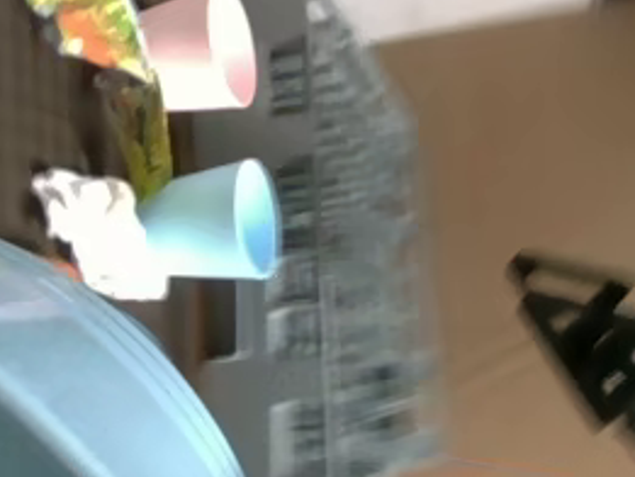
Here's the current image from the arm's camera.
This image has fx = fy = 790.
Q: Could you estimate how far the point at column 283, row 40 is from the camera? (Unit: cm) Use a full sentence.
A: The camera is separated from the point at column 283, row 40 by 62.9 centimetres.
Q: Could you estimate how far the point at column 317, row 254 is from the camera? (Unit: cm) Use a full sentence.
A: The camera is separated from the point at column 317, row 254 by 59.9 centimetres.
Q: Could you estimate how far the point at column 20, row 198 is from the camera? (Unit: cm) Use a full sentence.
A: The camera is separated from the point at column 20, row 198 by 40.2 centimetres.
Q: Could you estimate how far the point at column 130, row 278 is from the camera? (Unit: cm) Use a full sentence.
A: The camera is separated from the point at column 130, row 278 by 46.2 centimetres.
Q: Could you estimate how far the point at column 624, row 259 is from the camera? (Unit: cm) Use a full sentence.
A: The camera is separated from the point at column 624, row 259 by 105.5 centimetres.
